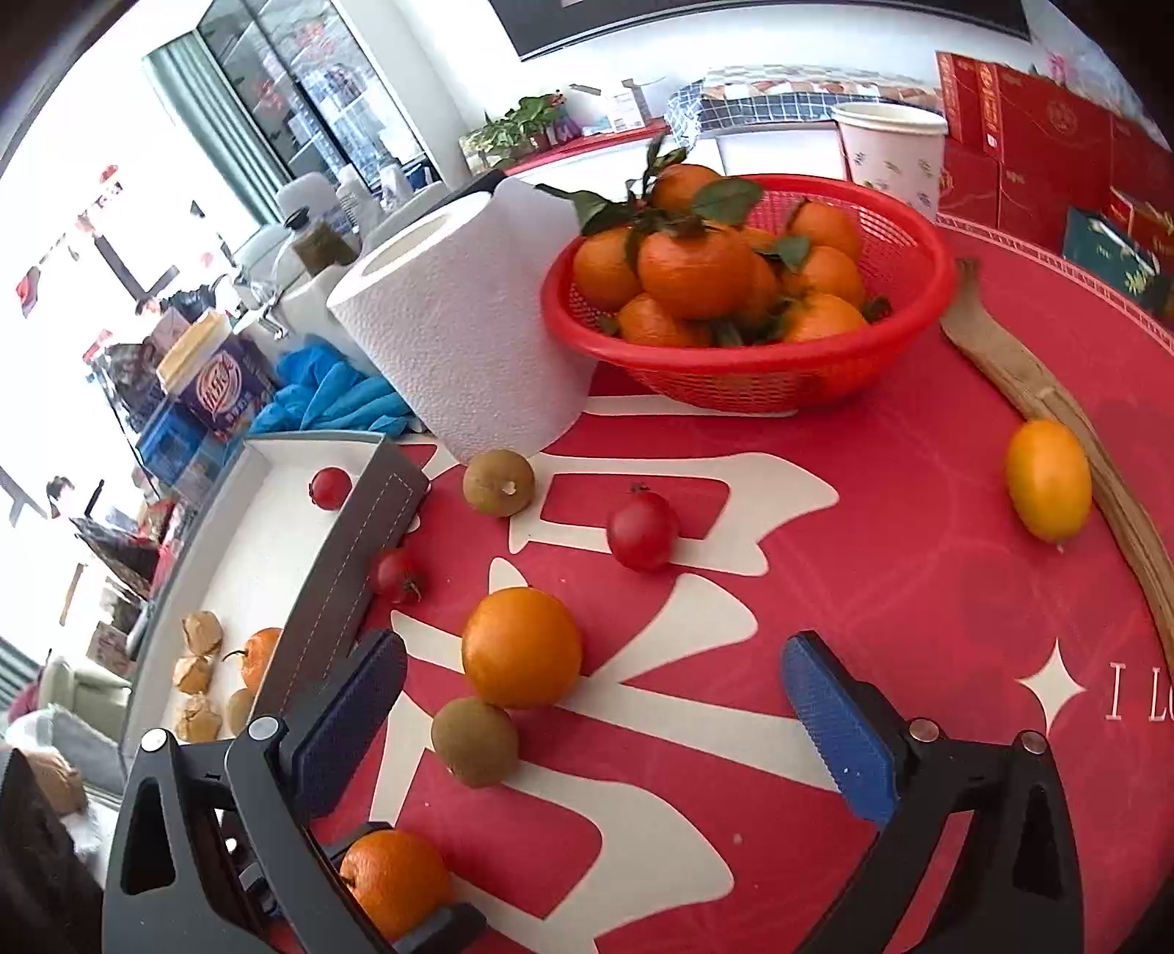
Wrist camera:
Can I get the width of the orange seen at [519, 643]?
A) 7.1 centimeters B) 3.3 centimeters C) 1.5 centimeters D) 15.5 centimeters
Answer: B
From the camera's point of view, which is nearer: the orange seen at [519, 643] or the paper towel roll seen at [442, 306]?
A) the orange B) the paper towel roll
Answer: A
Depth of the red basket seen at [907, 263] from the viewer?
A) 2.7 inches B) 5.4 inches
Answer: B
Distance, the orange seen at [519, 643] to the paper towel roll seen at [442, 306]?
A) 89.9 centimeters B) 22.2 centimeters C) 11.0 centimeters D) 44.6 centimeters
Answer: C
